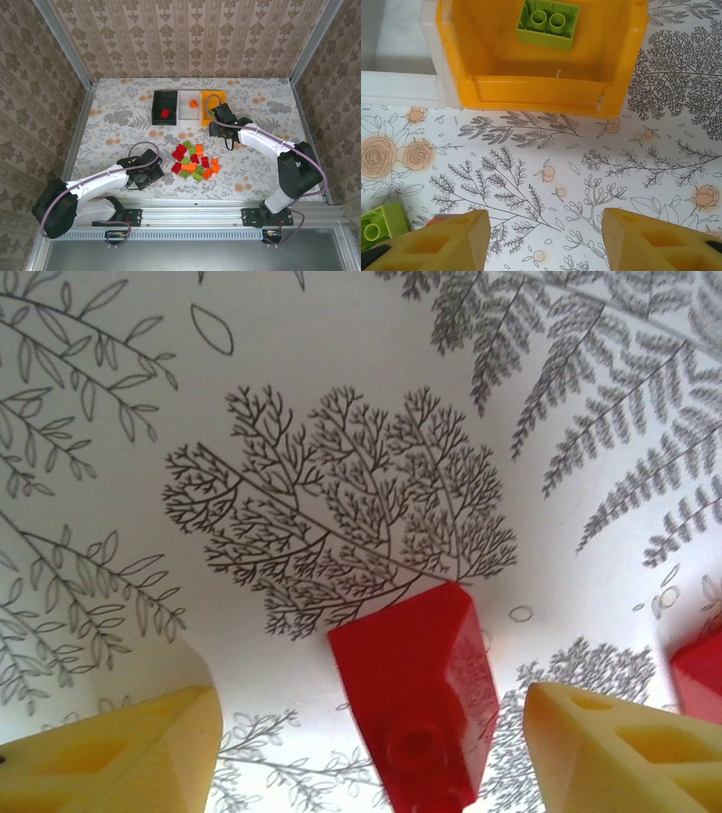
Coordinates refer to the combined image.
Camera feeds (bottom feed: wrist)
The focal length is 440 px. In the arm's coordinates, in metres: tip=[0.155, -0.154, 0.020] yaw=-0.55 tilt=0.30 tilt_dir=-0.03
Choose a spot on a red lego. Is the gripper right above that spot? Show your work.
Red lego: pixel (418, 700)
Where the gripper would land: (373, 703)
Offset right in the image: about 0.005 m
Offset up in the image: about 0.009 m
Image right, in the arm's axes = (cos(yaw), sin(yaw)) = (cos(-0.55), sin(-0.55)) = (0.853, -0.523)
Image up, in the arm's axes = (-sin(yaw), cos(yaw)) = (0.523, 0.853)
Move = offset right * image right + offset up * image up = 0.005 * (0.853, -0.523) + 0.009 * (0.523, 0.853) = (0.009, 0.005) m
Target = tip + move = (0.155, -0.154) + (0.009, 0.005) = (0.164, -0.149) m
Distance to move = sqrt(0.009^2 + 0.005^2) = 0.010 m
Lined up (within 0.02 m)? 0.010 < 0.02, so yes
